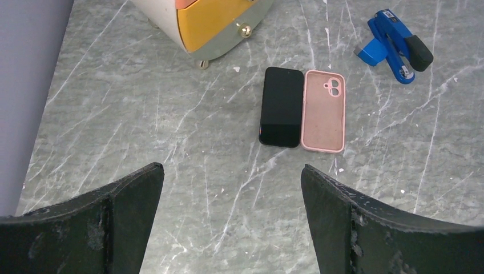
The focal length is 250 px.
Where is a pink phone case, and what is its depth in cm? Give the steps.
Location: (325, 95)
Endpoints: (303, 110), (344, 112)
Span in pixels = sqrt((344 - 303)^2 + (112 - 110)^2) = 41 px
True span ≈ 7.7 cm
Depth = focal length * true span / span in pixels = 250 * 7.7 / 41 = 47.0 cm
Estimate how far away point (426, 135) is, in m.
0.45
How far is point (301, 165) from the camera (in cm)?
42.0
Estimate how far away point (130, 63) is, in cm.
44.7
